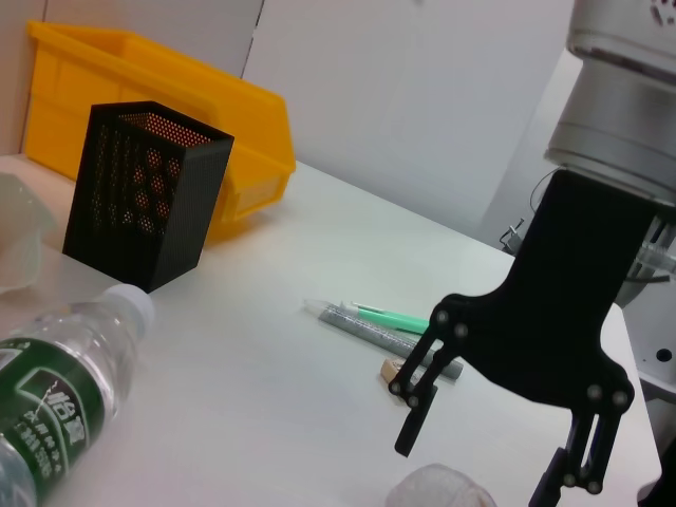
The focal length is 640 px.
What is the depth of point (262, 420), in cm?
36.6
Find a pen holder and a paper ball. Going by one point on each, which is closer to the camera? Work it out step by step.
Pen holder: pixel (144, 195), depth: about 42.5 cm
Paper ball: pixel (444, 487), depth: about 33.5 cm
Compare the depths: 33.5 < 42.5
Closer: paper ball
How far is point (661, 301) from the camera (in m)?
2.03
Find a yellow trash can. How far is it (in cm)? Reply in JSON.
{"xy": [235, 114], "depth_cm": 63.8}
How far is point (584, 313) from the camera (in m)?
0.26
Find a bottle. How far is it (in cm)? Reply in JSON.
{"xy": [59, 397], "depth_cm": 24.5}
